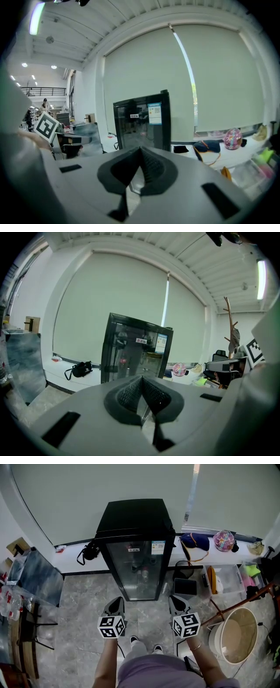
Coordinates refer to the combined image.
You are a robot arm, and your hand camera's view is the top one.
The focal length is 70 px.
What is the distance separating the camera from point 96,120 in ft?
4.236

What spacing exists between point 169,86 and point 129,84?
0.679 metres

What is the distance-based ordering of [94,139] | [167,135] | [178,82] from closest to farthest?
[167,135]
[178,82]
[94,139]

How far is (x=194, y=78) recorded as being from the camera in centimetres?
66.0

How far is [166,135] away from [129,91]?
0.997m

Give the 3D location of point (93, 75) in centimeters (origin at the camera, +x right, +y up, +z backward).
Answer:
(-117.0, 93.9, -130.0)

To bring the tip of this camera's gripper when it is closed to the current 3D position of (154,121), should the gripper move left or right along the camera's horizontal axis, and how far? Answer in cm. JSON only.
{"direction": "right", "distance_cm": 7.7}

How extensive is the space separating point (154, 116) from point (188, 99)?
2.321ft

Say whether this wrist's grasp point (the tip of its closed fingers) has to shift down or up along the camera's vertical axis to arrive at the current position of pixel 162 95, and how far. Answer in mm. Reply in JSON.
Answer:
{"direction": "up", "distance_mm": 138}

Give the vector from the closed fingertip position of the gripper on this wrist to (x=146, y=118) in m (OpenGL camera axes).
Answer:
(0.038, 0.023, -0.246)

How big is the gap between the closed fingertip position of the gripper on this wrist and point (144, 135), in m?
0.272

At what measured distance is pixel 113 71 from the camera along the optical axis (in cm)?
125.3

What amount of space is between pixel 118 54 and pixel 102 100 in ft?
3.698

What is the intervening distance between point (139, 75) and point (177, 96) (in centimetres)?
66.0

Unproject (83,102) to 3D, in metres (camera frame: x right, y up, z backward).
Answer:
(-1.758, 0.300, -1.644)

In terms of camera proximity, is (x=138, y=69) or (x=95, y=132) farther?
(x=95, y=132)

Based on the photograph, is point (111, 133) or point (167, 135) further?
point (111, 133)

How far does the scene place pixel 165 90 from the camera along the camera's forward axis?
305mm

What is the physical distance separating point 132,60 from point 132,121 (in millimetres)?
1216

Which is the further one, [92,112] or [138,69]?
[92,112]

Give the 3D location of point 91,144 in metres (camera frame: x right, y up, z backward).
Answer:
(-1.021, -0.660, -1.100)

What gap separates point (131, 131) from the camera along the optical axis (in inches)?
15.97

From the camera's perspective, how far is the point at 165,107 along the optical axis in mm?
303

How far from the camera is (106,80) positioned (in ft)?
4.549

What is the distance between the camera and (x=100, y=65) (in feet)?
4.339

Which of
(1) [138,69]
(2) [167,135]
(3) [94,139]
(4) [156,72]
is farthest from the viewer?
(3) [94,139]

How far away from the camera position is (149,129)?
349 mm
